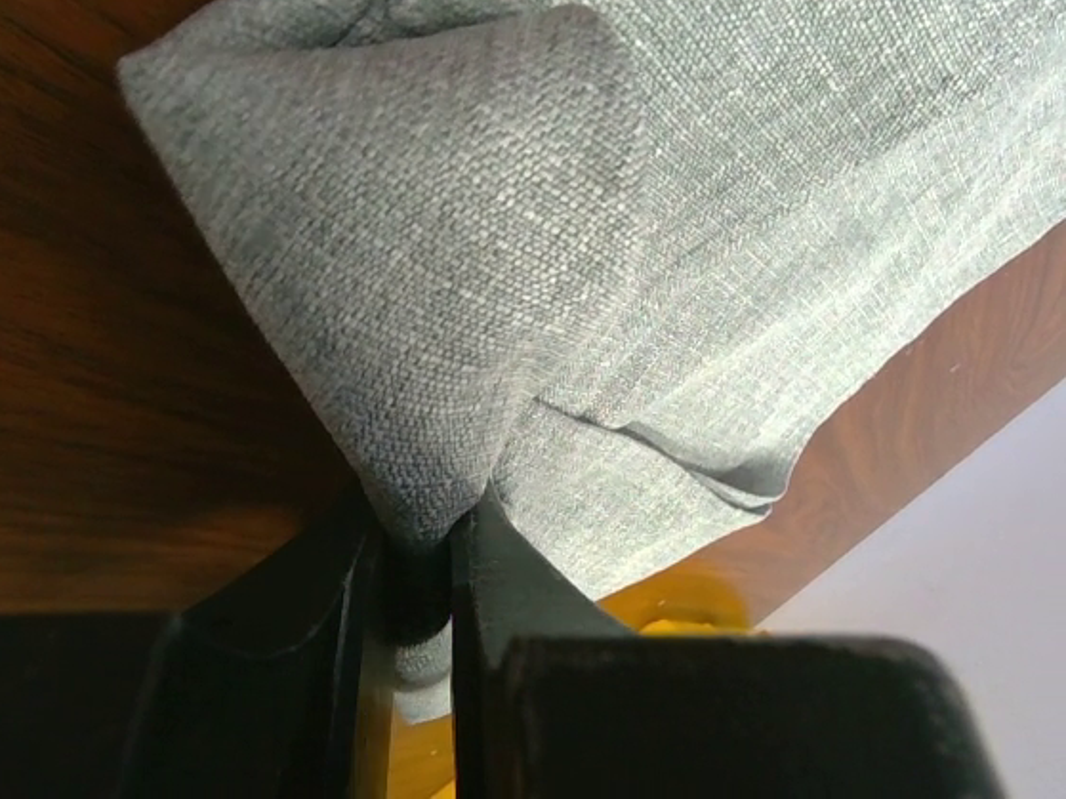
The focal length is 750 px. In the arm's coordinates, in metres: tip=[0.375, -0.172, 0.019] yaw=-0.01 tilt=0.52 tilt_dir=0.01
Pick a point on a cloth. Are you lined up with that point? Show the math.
Cloth: at (580, 184)
Going straight down, the gripper lands at: (407, 439)
Gap right in the image ≈ 0.016 m
Gap up in the image ≈ 0.071 m
Image right, in the arm's axes = (cos(yaw), sin(yaw)) = (cos(-0.01), sin(-0.01)) = (1.000, -0.010)
Image up, in the arm's axes = (-sin(yaw), cos(yaw)) = (0.010, 1.000)
Move = gap right · image right + gap up · image up = 0.016 · (1.000, -0.010) + 0.071 · (0.010, 1.000) = (0.017, 0.071) m
Goal = tip + move = (0.375, -0.172) + (0.017, 0.071) = (0.392, -0.101) m
Distance to move = √(0.017² + 0.071²) = 0.073 m
Lined up (within 0.02 m)? 0.073 ≥ 0.02, so no
